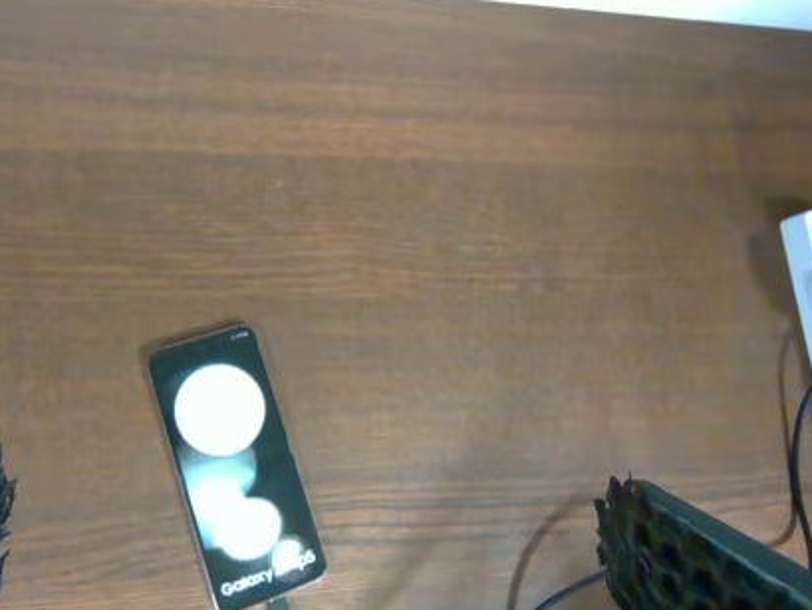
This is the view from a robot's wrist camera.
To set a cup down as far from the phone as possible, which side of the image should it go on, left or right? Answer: Right
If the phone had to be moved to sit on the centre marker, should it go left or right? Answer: Right
